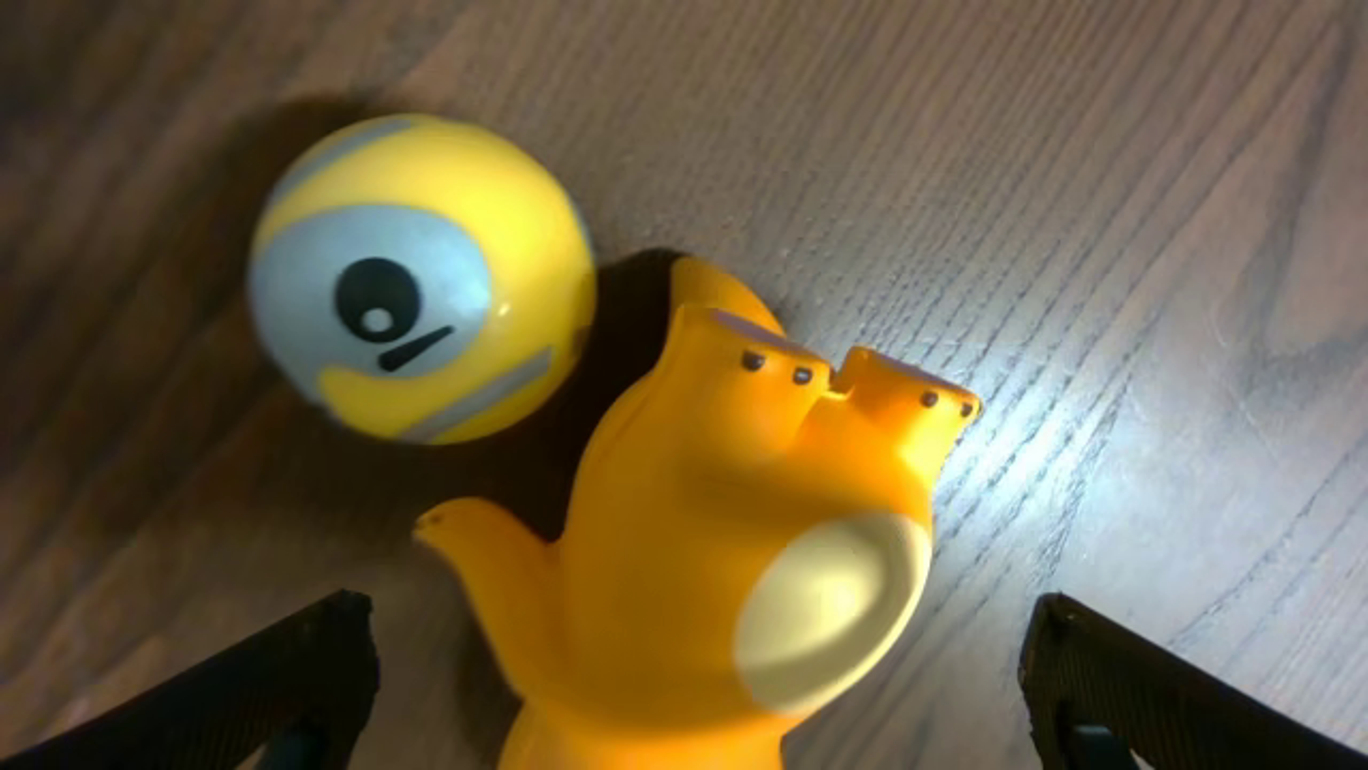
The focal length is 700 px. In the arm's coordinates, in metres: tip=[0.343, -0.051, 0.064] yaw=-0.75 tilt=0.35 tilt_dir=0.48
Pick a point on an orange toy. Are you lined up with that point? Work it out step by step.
Orange toy: at (714, 602)
Spot straight below the gripper: (675, 602)
Offset right in the picture ≈ 0.006 m
Offset up in the picture ≈ 0.000 m
Picture right, in the arm's axes = (cos(yaw), sin(yaw)) = (cos(-0.75), sin(-0.75)) = (0.732, -0.682)
Picture up, in the arm's axes = (-sin(yaw), cos(yaw)) = (0.682, 0.732)
Move = offset right × picture right + offset up × picture up = 0.006 × (0.732, -0.682) + 0.000 × (0.682, 0.732) = (0.004, -0.004) m
New position = tip + move = (0.343, -0.051) + (0.004, -0.004) = (0.347, -0.055) m
Length of the move = √(0.004² + (-0.004)²) = 0.006 m
Lined up (within 0.02 m)? 0.006 < 0.02, so yes
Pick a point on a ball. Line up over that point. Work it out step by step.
Ball: at (420, 276)
Spot straight below the gripper: (675, 602)
Offset right in the picture ≈ -0.038 m
Offset up in the picture ≈ 0.048 m
Picture right, in the arm's axes = (cos(yaw), sin(yaw)) = (cos(-0.75), sin(-0.75)) = (0.732, -0.682)
Picture up, in the arm's axes = (-sin(yaw), cos(yaw)) = (0.682, 0.732)
Move = offset right × picture right + offset up × picture up = -0.038 × (0.732, -0.682) + 0.048 × (0.682, 0.732) = (0.005, 0.061) m
New position = tip + move = (0.343, -0.051) + (0.005, 0.061) = (0.348, 0.010) m
Length of the move = √(0.005² + 0.061²) = 0.061 m
Lined up already (within 0.02 m)? 0.061 ≥ 0.02, so no
